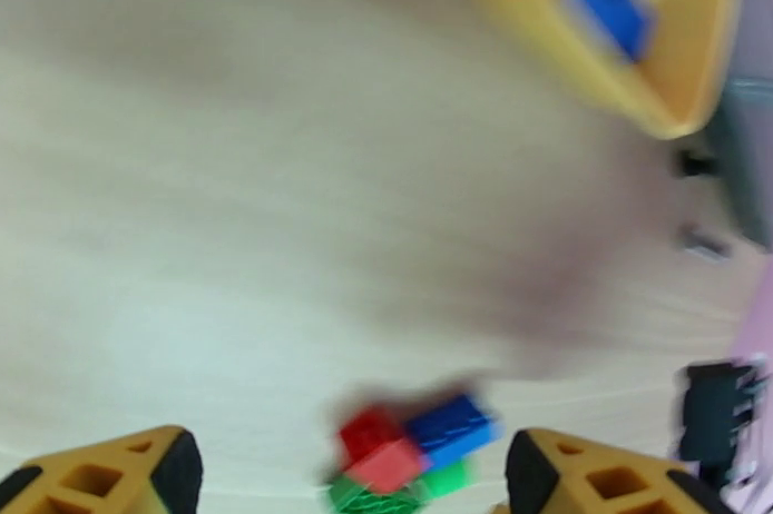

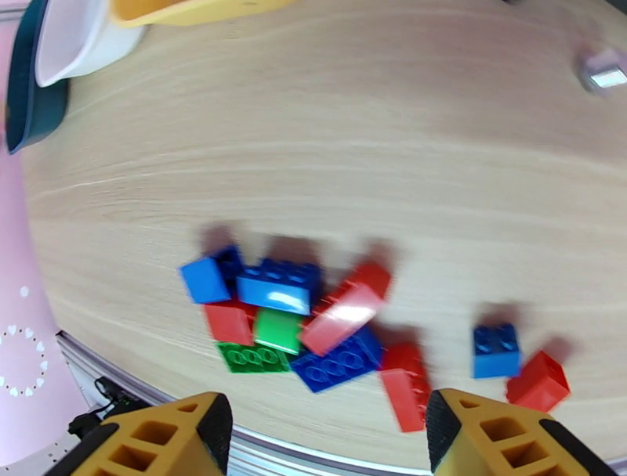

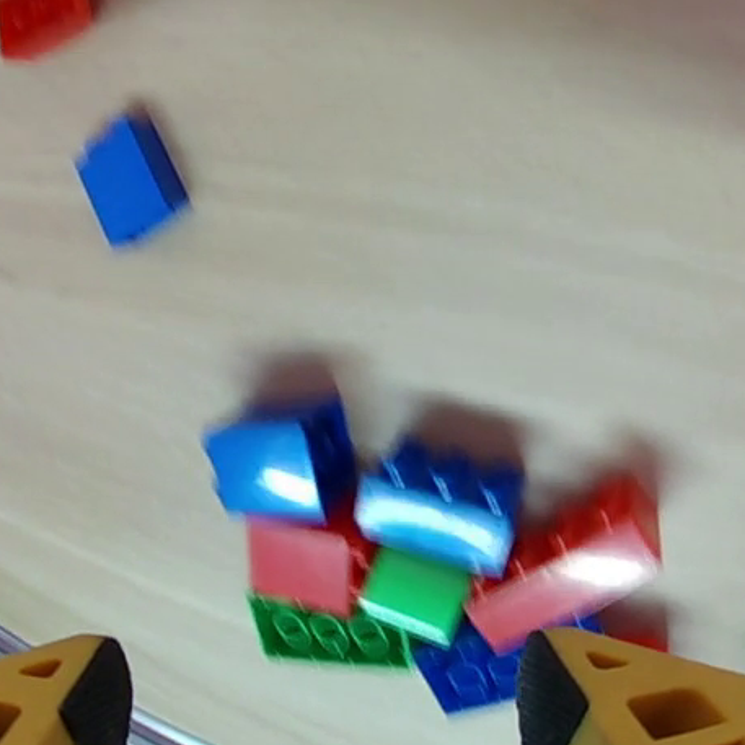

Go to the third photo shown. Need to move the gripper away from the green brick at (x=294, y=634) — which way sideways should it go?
right
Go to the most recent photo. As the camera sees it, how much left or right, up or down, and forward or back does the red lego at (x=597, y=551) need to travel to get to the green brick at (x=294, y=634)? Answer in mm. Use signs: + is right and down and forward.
[-91, 54, 68]
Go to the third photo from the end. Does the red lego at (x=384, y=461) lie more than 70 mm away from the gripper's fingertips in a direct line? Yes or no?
Yes.
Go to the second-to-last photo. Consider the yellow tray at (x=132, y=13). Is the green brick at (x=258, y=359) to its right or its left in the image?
right
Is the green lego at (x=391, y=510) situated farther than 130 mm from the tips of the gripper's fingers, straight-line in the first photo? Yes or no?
Yes.
